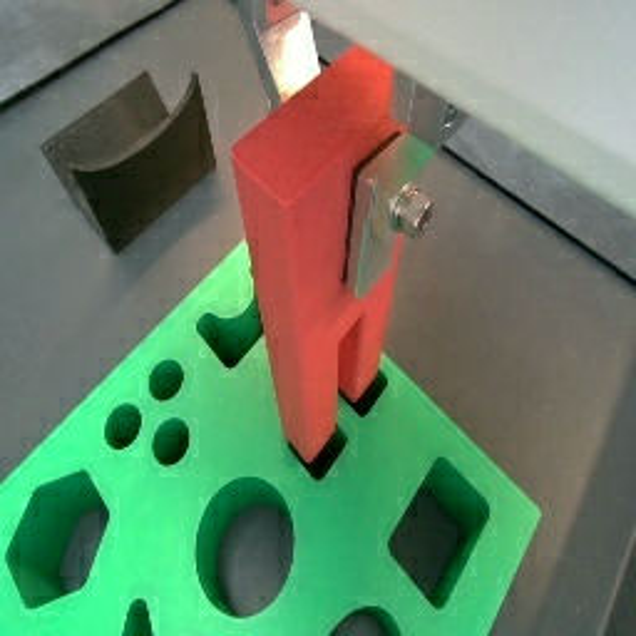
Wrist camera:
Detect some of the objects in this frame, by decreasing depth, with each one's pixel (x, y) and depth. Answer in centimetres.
1. dark grey curved block: [125, 160], 31.3 cm
2. green shape sorting board: [115, 522], 20.8 cm

